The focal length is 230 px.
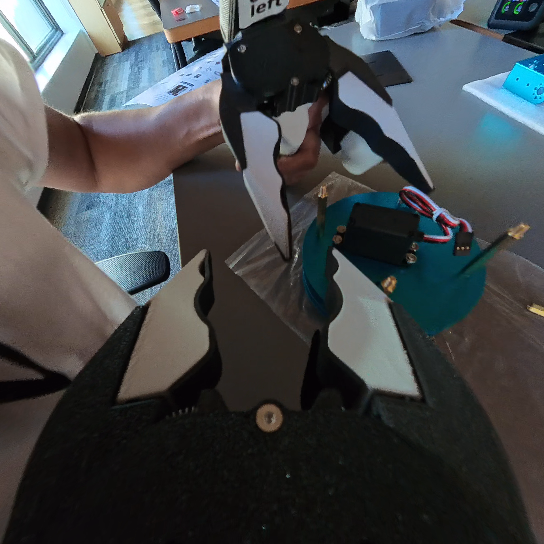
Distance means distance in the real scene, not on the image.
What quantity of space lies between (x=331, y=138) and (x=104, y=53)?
5125 millimetres

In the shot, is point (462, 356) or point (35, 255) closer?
point (462, 356)

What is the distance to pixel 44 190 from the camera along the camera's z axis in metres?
1.761

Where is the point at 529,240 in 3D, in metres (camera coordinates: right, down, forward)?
(0.223, -0.027, 0.198)

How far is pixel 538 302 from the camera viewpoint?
0.171 m

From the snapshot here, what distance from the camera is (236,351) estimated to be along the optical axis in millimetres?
187

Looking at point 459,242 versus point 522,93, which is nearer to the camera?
point 459,242

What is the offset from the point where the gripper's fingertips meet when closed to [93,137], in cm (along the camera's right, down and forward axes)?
(-23.9, -16.5, 15.4)

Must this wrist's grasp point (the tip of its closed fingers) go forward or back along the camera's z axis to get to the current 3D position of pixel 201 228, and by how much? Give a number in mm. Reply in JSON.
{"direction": "forward", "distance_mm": 113}

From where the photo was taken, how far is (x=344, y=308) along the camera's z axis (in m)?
0.087

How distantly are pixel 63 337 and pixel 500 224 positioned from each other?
15.99 inches

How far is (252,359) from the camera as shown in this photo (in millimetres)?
182

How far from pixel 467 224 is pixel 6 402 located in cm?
33.5

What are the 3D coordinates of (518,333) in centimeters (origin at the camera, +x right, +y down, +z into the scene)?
(17.7, 4.4, 16.4)

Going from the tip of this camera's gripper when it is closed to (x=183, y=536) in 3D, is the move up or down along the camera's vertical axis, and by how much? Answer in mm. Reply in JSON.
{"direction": "down", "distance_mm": 58}

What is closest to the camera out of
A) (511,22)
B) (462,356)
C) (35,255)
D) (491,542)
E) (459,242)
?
(491,542)

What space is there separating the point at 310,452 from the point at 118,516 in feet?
0.115

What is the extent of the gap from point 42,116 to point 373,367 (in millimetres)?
351

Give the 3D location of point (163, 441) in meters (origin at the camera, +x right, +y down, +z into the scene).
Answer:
(-0.023, 0.035, 0.048)

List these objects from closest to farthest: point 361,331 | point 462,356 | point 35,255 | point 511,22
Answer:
point 361,331, point 462,356, point 35,255, point 511,22

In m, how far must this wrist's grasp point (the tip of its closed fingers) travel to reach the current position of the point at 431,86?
0.407

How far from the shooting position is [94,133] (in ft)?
1.000

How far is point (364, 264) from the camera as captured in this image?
164 millimetres

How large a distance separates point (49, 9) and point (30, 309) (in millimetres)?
5128

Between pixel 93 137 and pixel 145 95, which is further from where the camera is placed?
pixel 145 95

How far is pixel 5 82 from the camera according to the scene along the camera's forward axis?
199 mm

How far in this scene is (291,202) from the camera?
0.869 feet
